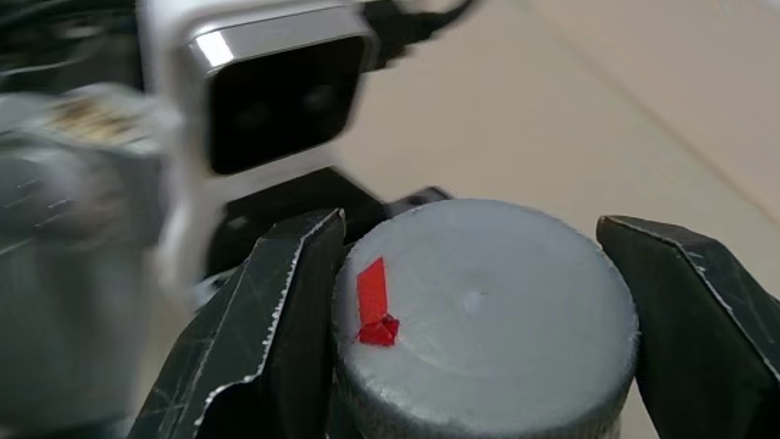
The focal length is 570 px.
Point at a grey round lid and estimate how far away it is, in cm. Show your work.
Pixel: (502, 374)
Opposite edges: (336, 338), (636, 338)
Apparent size = 636 - 336 = 300 px
Actual size ~ 4.2 cm
Distance from the camera = focal length * actual size / apparent size = 570 * 4.2 / 300 = 8.0 cm
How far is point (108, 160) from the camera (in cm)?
20.9
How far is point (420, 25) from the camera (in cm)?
16.5
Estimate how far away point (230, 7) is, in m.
0.12
